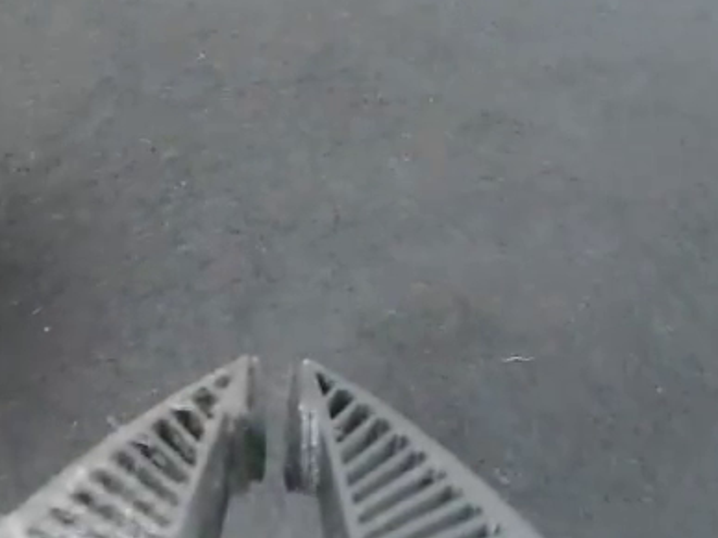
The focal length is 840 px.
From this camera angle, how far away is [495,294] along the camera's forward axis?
195 millimetres

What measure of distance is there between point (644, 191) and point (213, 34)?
123 millimetres

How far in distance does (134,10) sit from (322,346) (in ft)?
0.394

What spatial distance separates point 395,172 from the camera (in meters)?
0.212

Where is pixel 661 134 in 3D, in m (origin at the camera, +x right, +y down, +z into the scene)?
(0.075, -0.034, 0.214)

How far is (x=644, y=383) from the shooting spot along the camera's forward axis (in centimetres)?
18.5

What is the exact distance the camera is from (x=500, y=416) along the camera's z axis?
182 millimetres

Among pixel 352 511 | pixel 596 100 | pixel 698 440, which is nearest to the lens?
pixel 352 511

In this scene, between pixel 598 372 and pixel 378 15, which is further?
pixel 378 15

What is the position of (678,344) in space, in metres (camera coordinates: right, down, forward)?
(0.070, 0.017, 0.189)

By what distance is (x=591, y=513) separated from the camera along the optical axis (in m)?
0.173

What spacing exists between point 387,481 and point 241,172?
0.401 feet

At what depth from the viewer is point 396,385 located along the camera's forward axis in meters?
0.186

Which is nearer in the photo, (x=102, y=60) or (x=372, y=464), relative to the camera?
(x=372, y=464)

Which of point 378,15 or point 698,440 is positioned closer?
point 698,440

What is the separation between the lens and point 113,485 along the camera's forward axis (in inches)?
3.99

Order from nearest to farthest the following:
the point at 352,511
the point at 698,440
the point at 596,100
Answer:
the point at 352,511 < the point at 698,440 < the point at 596,100

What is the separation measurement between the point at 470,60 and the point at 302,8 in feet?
0.167

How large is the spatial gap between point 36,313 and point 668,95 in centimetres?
16.7

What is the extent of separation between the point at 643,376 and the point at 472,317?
1.50 inches

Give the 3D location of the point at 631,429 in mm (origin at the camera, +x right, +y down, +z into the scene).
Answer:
(57, 34, 181)

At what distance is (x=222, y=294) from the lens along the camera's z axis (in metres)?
0.197

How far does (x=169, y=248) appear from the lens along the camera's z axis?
20.3 centimetres
